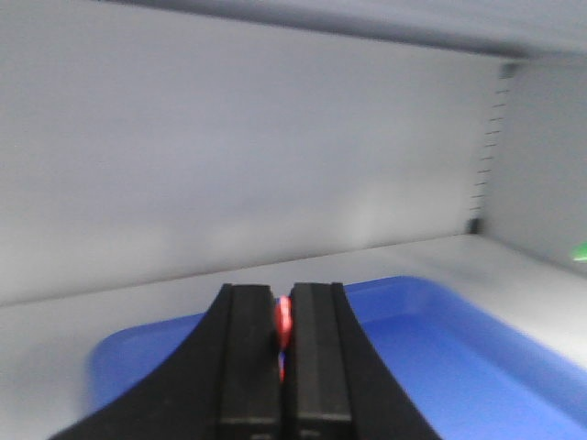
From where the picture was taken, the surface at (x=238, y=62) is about 46.5 cm away.
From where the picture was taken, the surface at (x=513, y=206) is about 68.1 cm away.
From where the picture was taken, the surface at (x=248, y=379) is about 8.0 cm away.
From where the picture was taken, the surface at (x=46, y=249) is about 42.4 cm away.
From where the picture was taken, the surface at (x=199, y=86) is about 45.2 cm away.
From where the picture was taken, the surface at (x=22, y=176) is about 39.7 cm away.
